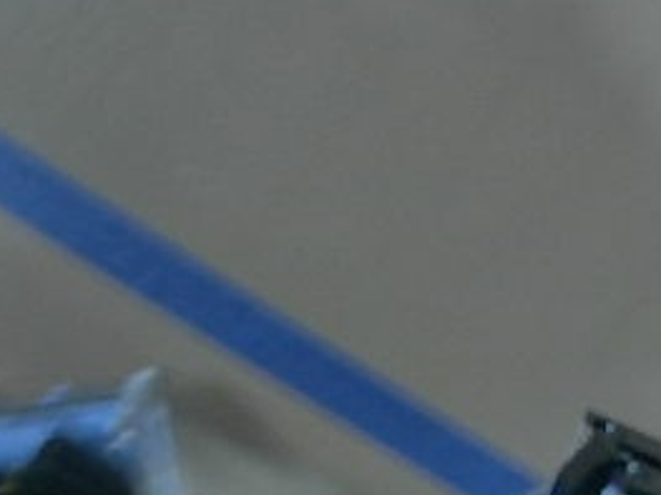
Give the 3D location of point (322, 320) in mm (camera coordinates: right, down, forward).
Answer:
(-1, 12, 191)

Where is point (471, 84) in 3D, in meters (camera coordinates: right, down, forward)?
(0.022, -0.026, 0.183)

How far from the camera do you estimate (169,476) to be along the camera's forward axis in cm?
19.1

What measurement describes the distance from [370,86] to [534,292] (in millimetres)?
43

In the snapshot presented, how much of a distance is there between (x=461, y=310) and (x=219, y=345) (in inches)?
1.54

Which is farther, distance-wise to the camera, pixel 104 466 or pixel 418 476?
pixel 418 476

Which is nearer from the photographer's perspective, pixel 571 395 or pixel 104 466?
pixel 104 466

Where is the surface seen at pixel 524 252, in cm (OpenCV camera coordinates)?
(3.1, 0.1, 18.8)

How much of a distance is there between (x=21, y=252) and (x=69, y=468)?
4.1 cm

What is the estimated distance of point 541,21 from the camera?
181mm

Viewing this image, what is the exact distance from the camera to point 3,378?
0.194 metres

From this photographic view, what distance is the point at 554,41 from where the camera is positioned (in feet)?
0.596

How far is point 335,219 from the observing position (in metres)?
0.188

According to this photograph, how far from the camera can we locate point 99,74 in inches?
7.26

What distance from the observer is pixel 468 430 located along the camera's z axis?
0.194 m

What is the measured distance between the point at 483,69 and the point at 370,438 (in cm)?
6.3

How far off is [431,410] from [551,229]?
3.6 centimetres

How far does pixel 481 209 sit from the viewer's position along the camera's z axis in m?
0.187

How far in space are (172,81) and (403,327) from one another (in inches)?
2.07

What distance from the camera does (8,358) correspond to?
0.633ft
